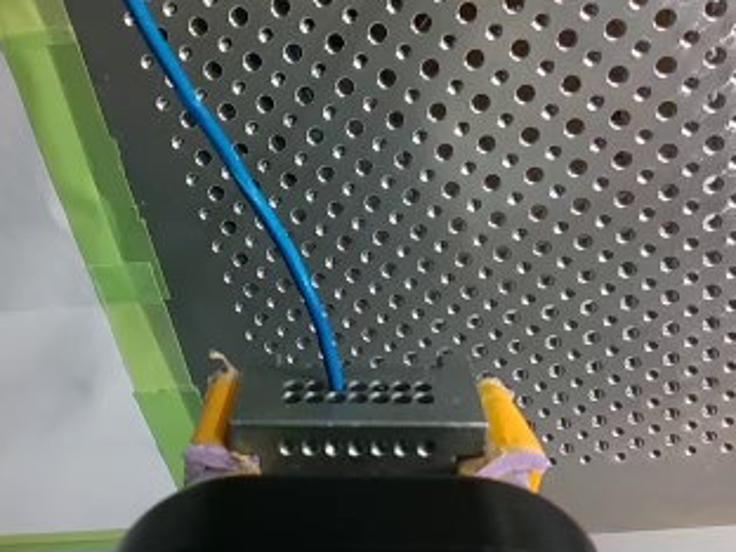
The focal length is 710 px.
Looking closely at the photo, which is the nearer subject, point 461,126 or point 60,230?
point 461,126

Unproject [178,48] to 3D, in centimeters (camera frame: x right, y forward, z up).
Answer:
(-8.9, 33.5, 10.7)

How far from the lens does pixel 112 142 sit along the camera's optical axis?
363 millimetres

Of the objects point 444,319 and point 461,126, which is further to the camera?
point 444,319

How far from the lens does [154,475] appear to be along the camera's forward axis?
490 millimetres

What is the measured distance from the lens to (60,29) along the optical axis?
33.6 centimetres

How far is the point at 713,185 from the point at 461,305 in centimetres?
13.6

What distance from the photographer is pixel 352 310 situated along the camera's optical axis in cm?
39.9

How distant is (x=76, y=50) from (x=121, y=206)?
81 millimetres

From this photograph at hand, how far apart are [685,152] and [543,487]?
22.7cm

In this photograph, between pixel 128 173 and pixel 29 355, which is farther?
pixel 29 355

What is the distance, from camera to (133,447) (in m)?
0.477

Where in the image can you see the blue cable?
(248, 194)

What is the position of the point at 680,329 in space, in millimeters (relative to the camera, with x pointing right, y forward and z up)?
(166, 383, -28)

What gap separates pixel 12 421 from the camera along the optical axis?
482mm

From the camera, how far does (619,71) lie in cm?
32.4

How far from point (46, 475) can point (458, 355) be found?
31.5 cm

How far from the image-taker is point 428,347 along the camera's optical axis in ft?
1.337
